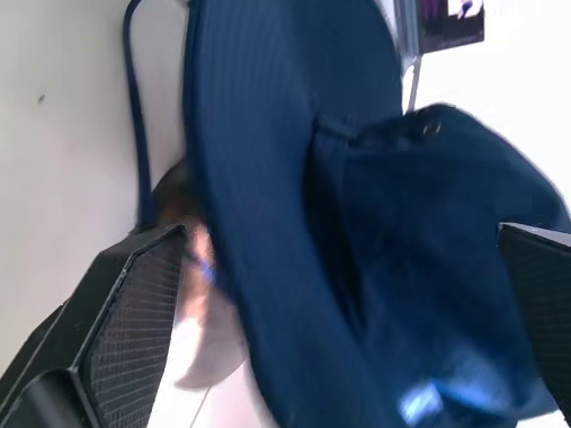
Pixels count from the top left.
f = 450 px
Operator: I'd like the distance from the camera to point x=212, y=19. Round it. Answer in a sentence.
Robot: The depth is 9cm.
Operator: Give me the direct distance from point x=528, y=275 to point x=189, y=55. Round it. Tell me briefly.
Robot: About 8cm, straight-line.
Operator: distance camera point x=189, y=55
Round it. Tell me briefly.
Robot: 8cm or so.
